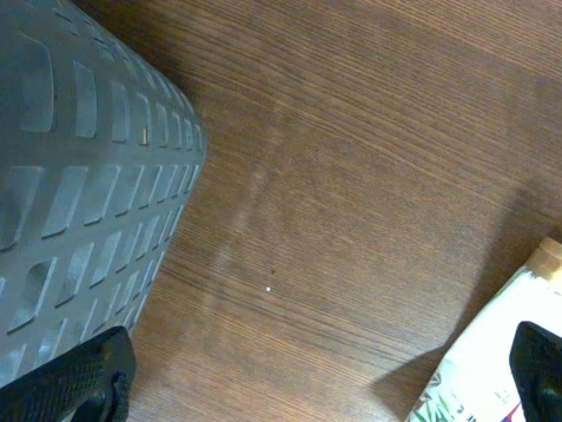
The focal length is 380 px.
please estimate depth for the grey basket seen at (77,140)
It's roughly 123 millimeters from the lens.
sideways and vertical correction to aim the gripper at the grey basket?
80 millimeters left and 38 millimeters up to line up with the grey basket.
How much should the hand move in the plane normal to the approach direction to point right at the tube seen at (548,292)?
The alignment correction needed for the tube seen at (548,292) in the gripper frame is 157 millimeters right and 98 millimeters down.
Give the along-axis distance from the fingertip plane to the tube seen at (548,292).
144 millimeters along the approach axis.
